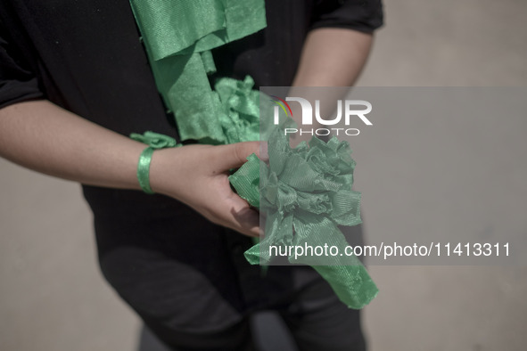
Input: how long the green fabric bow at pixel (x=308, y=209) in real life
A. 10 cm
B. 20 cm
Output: B.
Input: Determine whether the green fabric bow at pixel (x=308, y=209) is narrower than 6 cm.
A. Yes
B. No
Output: B.
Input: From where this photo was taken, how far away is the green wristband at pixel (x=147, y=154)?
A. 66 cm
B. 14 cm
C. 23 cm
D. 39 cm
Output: A.
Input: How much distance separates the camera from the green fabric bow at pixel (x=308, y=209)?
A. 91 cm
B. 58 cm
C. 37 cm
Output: B.
